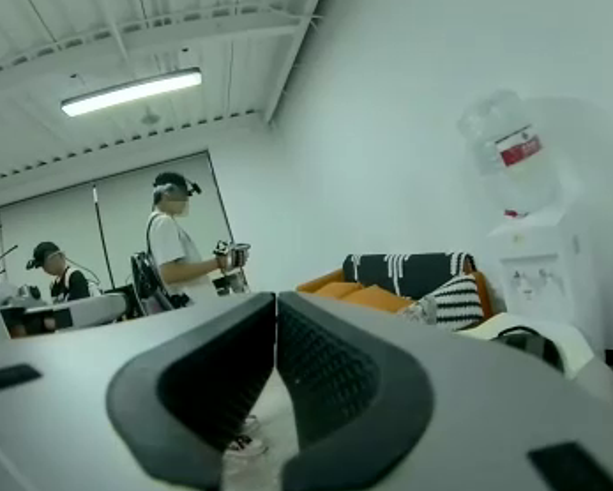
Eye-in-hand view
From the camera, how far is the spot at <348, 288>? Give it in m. 2.38
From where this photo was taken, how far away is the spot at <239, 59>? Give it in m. 2.20
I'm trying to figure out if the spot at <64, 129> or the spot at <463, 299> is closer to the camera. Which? spot at <463, 299>
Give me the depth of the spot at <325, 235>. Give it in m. 3.43
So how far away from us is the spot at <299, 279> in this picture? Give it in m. 3.61
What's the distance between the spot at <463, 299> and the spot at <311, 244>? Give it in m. 2.42
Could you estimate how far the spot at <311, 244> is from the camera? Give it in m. 3.65
